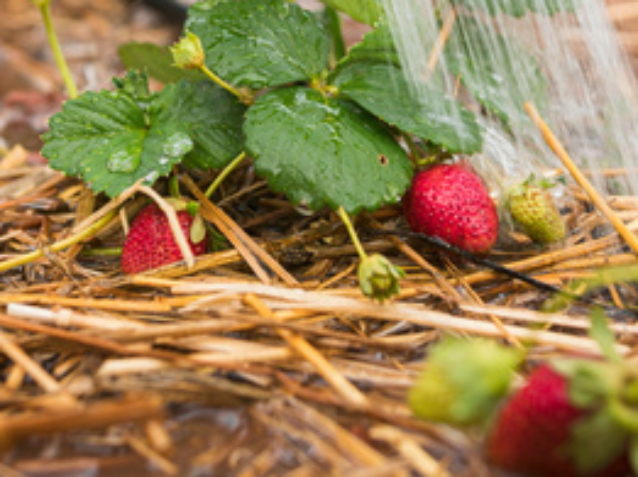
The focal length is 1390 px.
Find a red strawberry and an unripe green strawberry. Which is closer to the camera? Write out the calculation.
Red strawberry: at (453, 209), depth ≈ 33.6 cm
Unripe green strawberry: at (463, 380), depth ≈ 26.8 cm
Comparison: 26.8 < 33.6
Closer: unripe green strawberry
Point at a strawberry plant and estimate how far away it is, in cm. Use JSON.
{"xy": [248, 45], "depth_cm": 34.8}
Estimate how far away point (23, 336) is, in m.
0.31
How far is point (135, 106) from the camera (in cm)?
35.1
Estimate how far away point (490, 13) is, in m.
0.36
